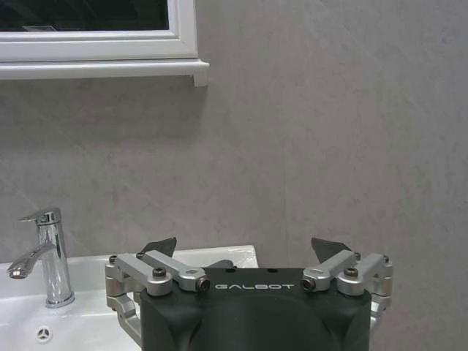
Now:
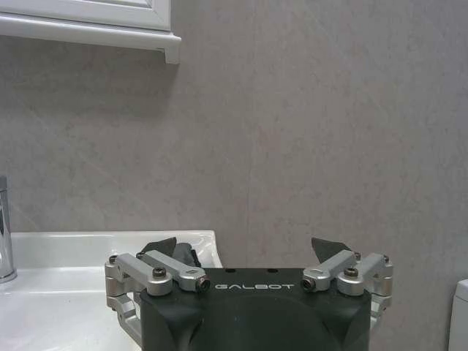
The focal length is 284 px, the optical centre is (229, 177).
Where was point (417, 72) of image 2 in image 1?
[456, 65]
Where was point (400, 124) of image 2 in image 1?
[441, 122]
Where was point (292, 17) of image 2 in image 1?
[316, 25]
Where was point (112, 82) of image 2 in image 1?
[146, 110]
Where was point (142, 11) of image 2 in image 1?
[171, 42]
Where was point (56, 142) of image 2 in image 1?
[100, 171]
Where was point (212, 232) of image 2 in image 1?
[252, 247]
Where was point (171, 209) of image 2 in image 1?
[210, 227]
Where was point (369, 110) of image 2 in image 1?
[405, 111]
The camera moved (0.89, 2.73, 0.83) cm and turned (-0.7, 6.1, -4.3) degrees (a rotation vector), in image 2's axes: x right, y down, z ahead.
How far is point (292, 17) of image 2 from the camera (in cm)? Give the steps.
In image 1: (316, 25)
Lens distortion: small
Corrected for the turn = (316, 25) rotated by (0.7, -6.1, 4.3) degrees = (295, 31)
Shift in y = 31 − 17 = 14 px
Pixels from centre = 31 − 177 = -146 px
Depth = (focal length × move down − pixels from centre × move ahead) ÷ shift = (284 × 2.73 − (-146) × 0.83) ÷ 14 = (775.32 − (-121.18)) ÷ 14 = 896.5 ÷ 14 = 64.0 cm
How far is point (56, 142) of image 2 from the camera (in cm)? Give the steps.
In image 1: (100, 171)
Lens distortion: small
Corrected for the turn = (100, 171) rotated by (0.7, -6.1, 4.3) degrees = (62, 156)
Shift in y = 156 − 142 = 14 px
Pixels from centre = 156 − 177 = -21 px
Depth = (focal length × move down − pixels from centre × move ahead) ÷ shift = (284 × 2.73 − (-21) × 0.83) ÷ 14 = (775.32 − (-17.43)) ÷ 14 = 792.75 ÷ 14 = 56.6 cm
